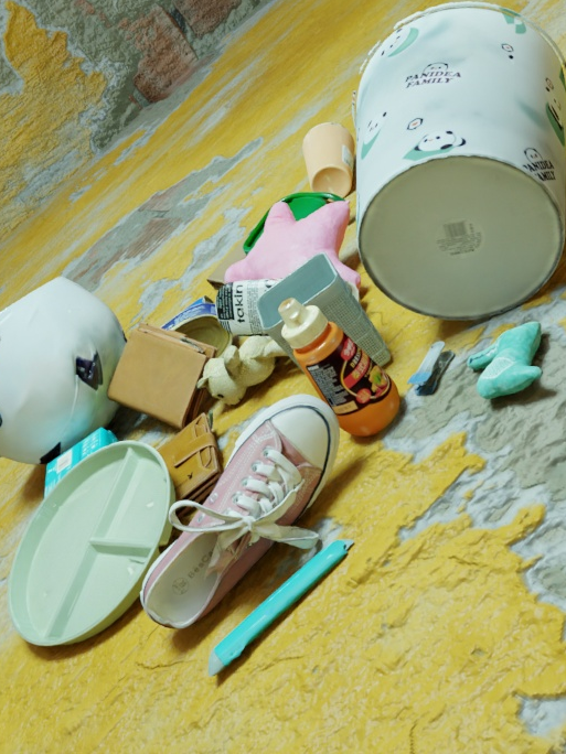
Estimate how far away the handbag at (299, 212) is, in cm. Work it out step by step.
Edge pixels: (242, 249), (339, 196)
Physical size across the line of sight ≈ 14.7 cm
Apparent size = sqrt((339 - 242)^2 + (249 - 196)^2) = 111 px
Focal length ≈ 1010 px
Distance = focal length * physical size / apparent size = 1010 * 14.7 / 111 = 133.8 cm
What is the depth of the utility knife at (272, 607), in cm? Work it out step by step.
Edge pixels: (208, 669), (347, 539)
Physical size across the line of sight ≈ 15.4 cm
Apparent size = sqrt((347 - 208)^2 + (669 - 539)^2) = 190 px
Distance = focal length * physical size / apparent size = 1010 * 15.4 / 190 = 81.9 cm
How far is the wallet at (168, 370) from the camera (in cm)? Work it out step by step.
Edge pixels: (115, 368), (198, 402)
Physical size across the line of sight ≈ 10.7 cm
Apparent size = sqrt((198 - 115)^2 + (402 - 368)^2) = 90 px
Distance = focal length * physical size / apparent size = 1010 * 10.7 / 90 = 120.1 cm
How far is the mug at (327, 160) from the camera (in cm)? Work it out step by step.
Edge pixels: (328, 122), (329, 193)
Physical size across the line of sight ≈ 10.3 cm
Apparent size = sqrt((329 - 328)^2 + (193 - 122)^2) = 71 px
Distance = focal length * physical size / apparent size = 1010 * 10.3 / 71 = 146.5 cm
